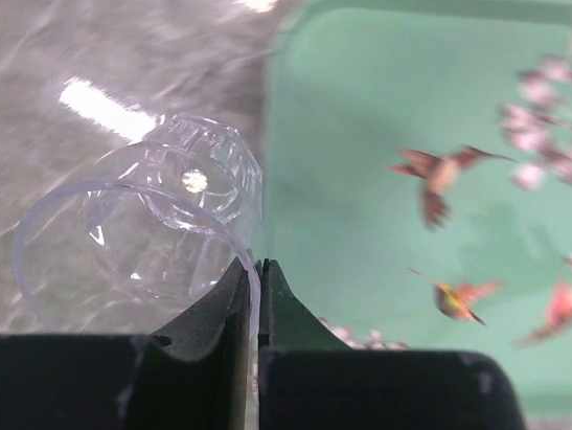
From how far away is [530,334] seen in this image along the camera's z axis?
32.6cm

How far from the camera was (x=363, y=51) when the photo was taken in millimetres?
229

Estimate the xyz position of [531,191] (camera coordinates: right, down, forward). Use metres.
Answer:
(0.163, -0.015, 0.274)

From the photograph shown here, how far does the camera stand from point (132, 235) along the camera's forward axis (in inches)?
10.28

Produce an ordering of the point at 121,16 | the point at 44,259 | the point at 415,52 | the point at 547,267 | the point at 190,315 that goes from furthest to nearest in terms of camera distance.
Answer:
the point at 547,267, the point at 44,259, the point at 415,52, the point at 121,16, the point at 190,315

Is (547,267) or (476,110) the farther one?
(547,267)

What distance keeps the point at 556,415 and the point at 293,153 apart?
35.6 cm

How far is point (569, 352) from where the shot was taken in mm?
339

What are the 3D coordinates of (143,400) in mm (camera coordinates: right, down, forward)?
(-13, 17, 37)

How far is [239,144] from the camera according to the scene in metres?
0.244

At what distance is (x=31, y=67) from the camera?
216 mm

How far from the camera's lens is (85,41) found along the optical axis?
214mm

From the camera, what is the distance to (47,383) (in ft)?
0.099

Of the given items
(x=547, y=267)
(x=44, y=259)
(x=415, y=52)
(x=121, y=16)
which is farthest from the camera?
(x=547, y=267)

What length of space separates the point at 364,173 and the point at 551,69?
124 mm

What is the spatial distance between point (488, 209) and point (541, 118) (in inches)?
2.51

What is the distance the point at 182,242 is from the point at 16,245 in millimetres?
104

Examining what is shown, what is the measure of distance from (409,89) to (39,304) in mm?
271

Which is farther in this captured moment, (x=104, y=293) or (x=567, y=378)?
(x=567, y=378)

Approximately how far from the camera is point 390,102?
24.1 cm

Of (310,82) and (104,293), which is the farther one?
(104,293)

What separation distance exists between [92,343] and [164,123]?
0.219 meters

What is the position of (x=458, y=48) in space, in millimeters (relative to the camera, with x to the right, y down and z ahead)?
(98, -94, 233)
